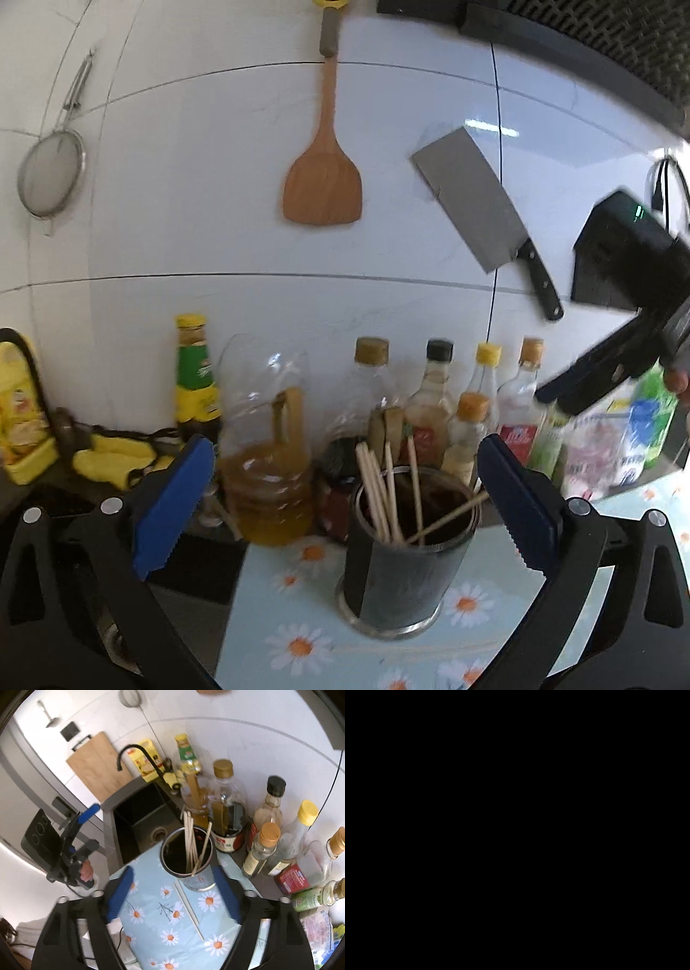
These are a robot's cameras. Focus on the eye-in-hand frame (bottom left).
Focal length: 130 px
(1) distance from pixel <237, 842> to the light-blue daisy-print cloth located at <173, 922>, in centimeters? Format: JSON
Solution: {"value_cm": 27.9}
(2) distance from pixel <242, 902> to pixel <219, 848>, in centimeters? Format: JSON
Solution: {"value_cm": 29.2}
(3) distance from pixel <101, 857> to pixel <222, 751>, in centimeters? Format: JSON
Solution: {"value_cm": 117.1}
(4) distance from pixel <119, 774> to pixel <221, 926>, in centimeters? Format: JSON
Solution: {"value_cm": 81.8}
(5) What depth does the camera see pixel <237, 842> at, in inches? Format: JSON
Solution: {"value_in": 12.1}
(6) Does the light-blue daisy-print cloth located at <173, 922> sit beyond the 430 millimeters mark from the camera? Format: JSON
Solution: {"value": false}
